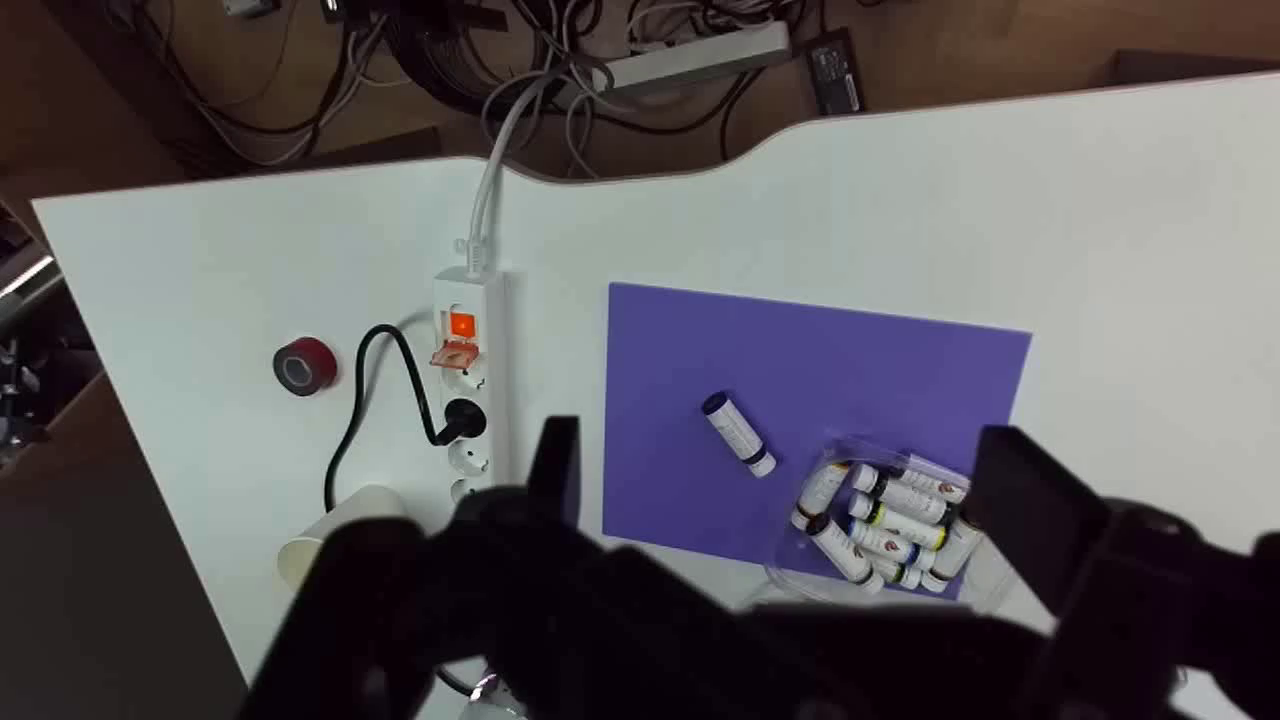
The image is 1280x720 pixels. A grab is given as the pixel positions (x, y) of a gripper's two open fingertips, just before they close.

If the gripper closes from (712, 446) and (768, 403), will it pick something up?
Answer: Yes

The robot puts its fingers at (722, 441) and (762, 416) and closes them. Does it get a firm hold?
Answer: Yes

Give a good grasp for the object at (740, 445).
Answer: [[713, 444], [775, 416]]

